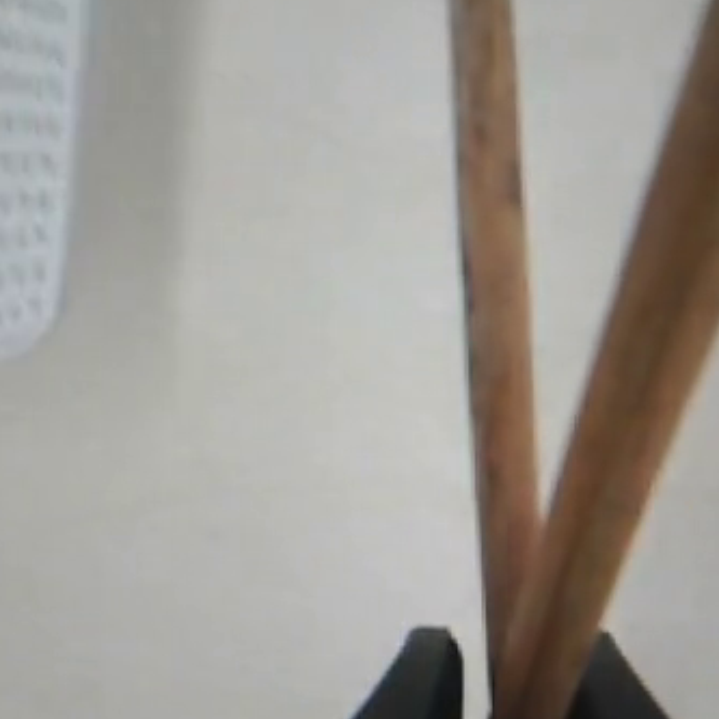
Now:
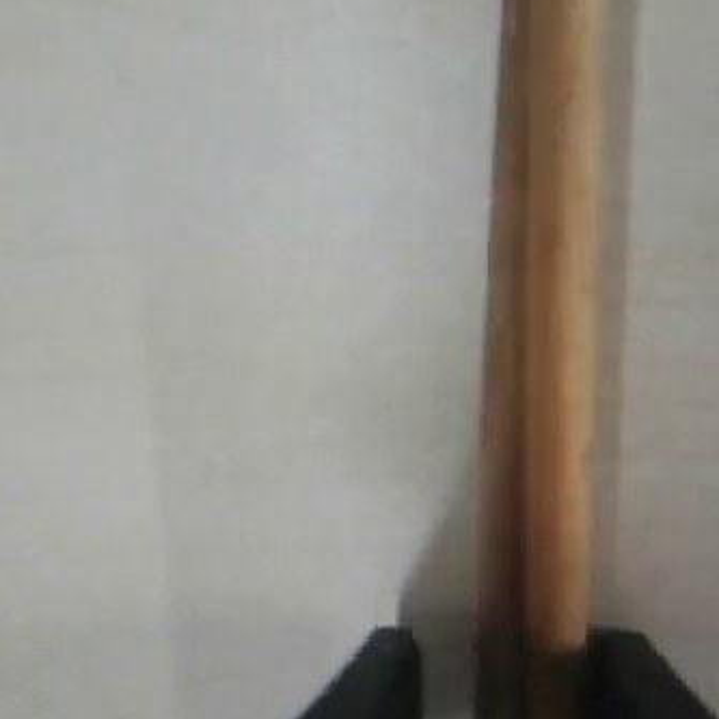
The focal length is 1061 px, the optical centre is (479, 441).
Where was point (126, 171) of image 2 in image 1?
[365, 314]
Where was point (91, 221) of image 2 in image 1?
[346, 336]
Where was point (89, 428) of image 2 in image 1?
[335, 433]
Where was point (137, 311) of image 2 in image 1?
[363, 377]
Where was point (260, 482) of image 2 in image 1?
[416, 459]
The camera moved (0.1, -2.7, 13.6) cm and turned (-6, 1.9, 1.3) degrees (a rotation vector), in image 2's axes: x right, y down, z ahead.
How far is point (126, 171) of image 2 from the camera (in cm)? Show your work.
In image 1: (365, 314)
Lens distortion: small
Corrected for the turn = (365, 314) rotated by (6, -1.9, -1.3) degrees = (323, 202)
Disparity in x = 323 − 126 = 197 px
Pixels from centre = 323 − 479 = -156 px
Depth = (focal length × move right − pixels from centre × move ahead) / disparity = (1061 × 0.1 − (-156) × 13.6) / 197 = (106.1 − (-2121.6)) / 197 = 2227.7 / 197 = 11.3 cm
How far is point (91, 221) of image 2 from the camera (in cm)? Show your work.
In image 1: (346, 336)
Lens distortion: small
Corrected for the turn = (346, 336) rotated by (6, -1.9, -1.3) degrees = (304, 225)
Disparity in x = 304 − 91 = 213 px
Pixels from centre = 304 − 479 = -175 px
Depth = (focal length × move right − pixels from centre × move ahead) / disparity = (1061 × 0.1 − (-175) × 13.6) / 213 = (106.1 − (-2380)) / 213 = 2486.1 / 213 = 11.7 cm
